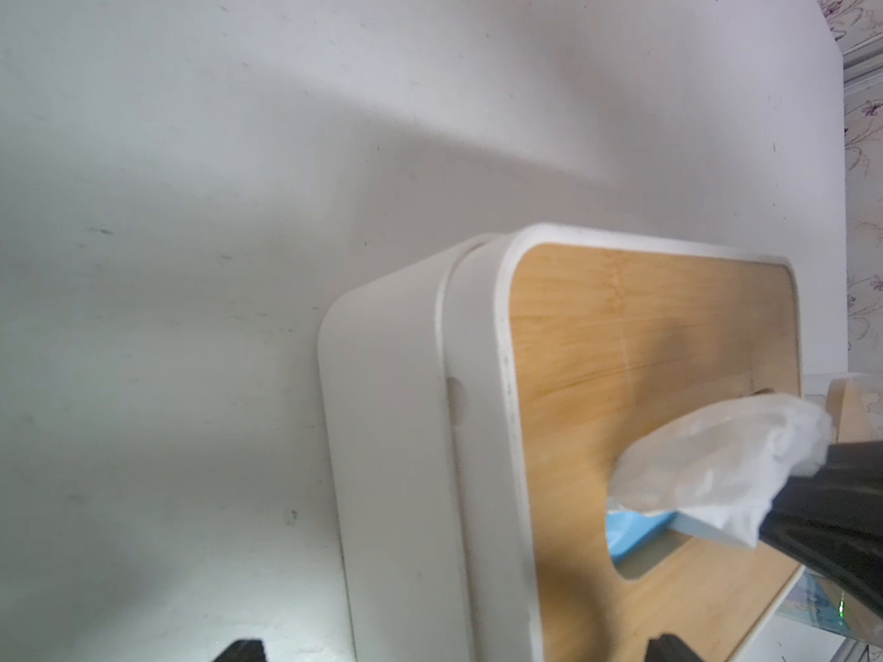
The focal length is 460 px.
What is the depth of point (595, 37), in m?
0.231
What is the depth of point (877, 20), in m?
0.607
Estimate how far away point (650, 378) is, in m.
0.113
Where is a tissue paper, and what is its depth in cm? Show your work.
Pixel: (710, 467)
Edge pixels: (699, 536), (737, 399)
Size in the image = sqrt((737 - 699)^2 + (536 - 399)^2) = 142 px
True size: about 3.4 cm
Distance from the camera = focal length * true size / size in the image = 460 * 3.4 / 142 = 11.0 cm
